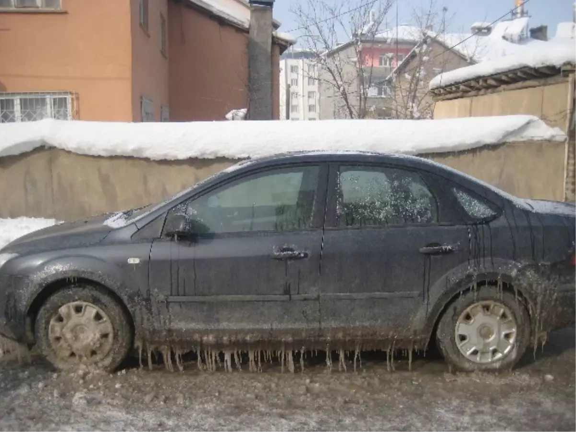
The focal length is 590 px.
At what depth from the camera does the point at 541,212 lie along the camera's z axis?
4.28 m

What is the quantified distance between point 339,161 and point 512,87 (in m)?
7.83

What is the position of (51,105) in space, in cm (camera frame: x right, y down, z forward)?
(-501, -234, 1241)

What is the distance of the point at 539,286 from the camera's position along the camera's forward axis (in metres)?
4.06

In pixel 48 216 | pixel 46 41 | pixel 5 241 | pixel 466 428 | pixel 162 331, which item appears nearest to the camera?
pixel 466 428

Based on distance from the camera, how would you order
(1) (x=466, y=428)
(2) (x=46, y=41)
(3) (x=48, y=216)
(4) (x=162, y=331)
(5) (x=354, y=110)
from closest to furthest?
1. (1) (x=466, y=428)
2. (4) (x=162, y=331)
3. (3) (x=48, y=216)
4. (2) (x=46, y=41)
5. (5) (x=354, y=110)

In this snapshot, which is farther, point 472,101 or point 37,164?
point 472,101

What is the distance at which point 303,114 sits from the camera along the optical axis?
2904 inches

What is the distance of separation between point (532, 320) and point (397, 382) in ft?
3.46

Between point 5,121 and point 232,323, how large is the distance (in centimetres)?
1033

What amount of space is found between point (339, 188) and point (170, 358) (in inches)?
69.3

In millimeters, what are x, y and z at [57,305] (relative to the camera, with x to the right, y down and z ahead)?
(-1597, 622, 4058)

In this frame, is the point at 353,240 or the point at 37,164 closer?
the point at 353,240

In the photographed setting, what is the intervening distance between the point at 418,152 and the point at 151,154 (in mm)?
3828

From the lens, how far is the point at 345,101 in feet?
59.0

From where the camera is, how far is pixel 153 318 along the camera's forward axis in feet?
13.2

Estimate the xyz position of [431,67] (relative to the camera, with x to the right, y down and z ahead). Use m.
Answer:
(7.17, -7.46, 29.35)

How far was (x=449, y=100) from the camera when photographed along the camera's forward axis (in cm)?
1484

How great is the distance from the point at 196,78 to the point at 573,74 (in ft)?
42.5

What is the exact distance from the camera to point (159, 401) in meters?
3.72

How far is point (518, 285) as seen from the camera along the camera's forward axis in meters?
4.05

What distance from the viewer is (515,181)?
8759mm

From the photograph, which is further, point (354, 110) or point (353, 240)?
point (354, 110)
